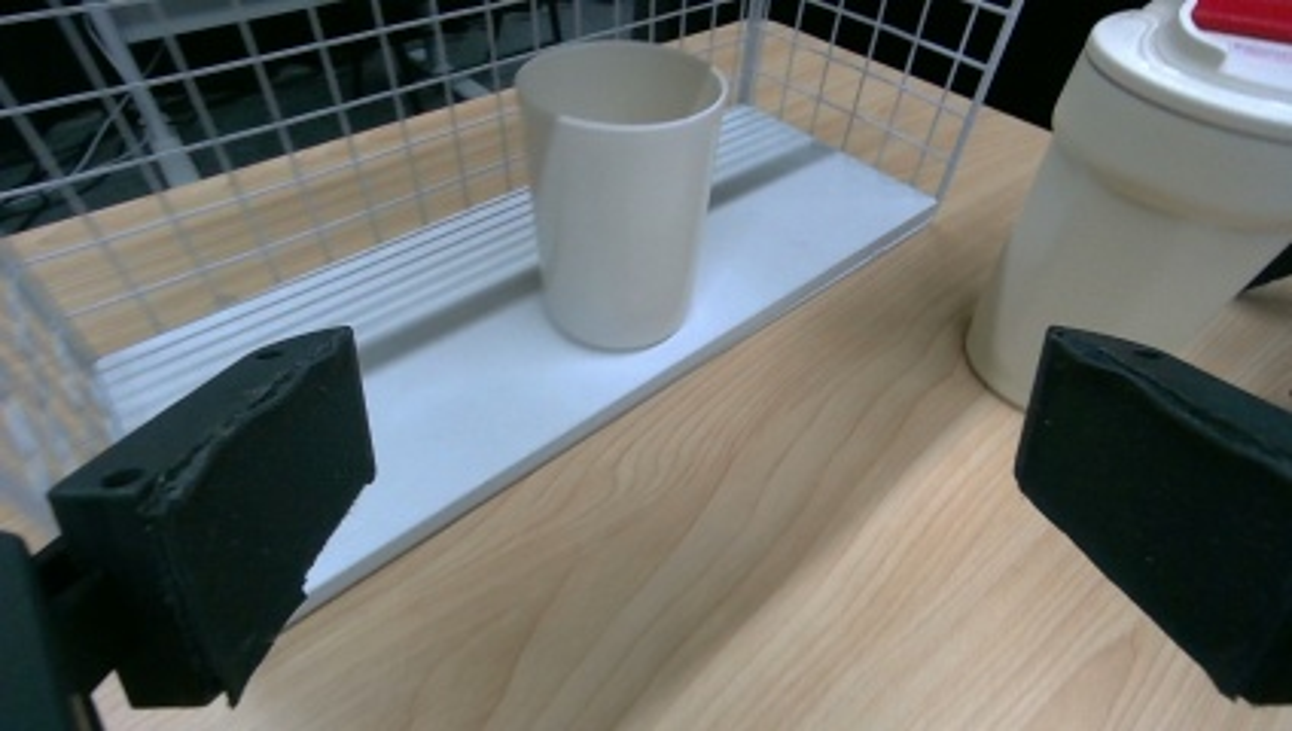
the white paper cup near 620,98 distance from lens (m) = 0.26
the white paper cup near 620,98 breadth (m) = 0.06
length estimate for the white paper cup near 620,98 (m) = 0.12
